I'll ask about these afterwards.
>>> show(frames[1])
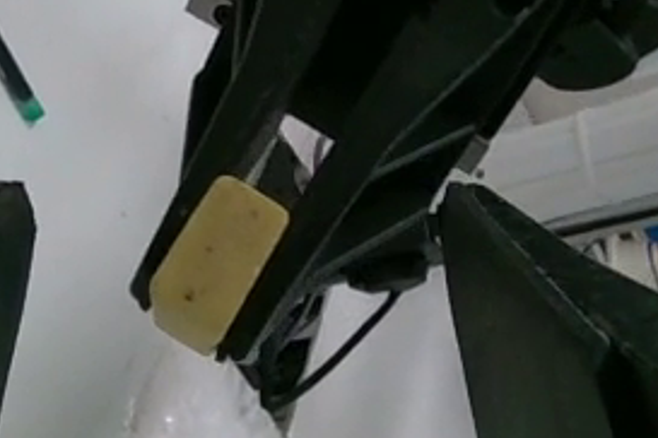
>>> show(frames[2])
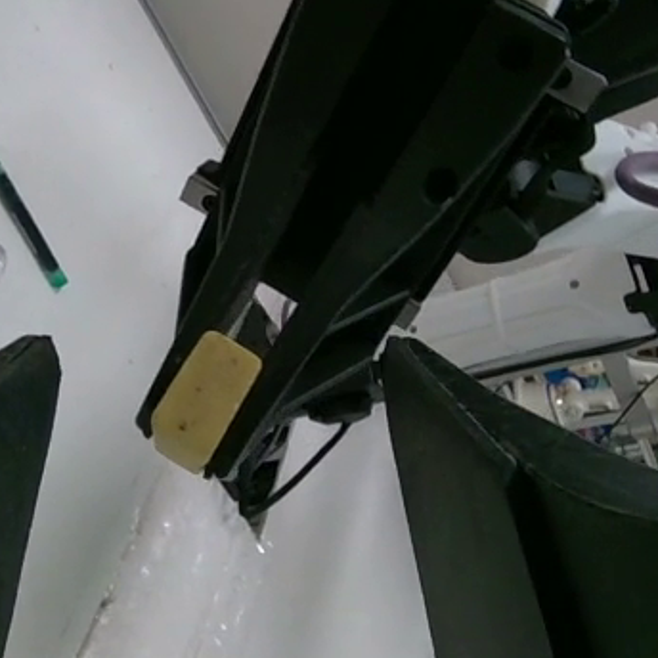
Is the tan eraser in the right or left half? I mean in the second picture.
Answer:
Left.
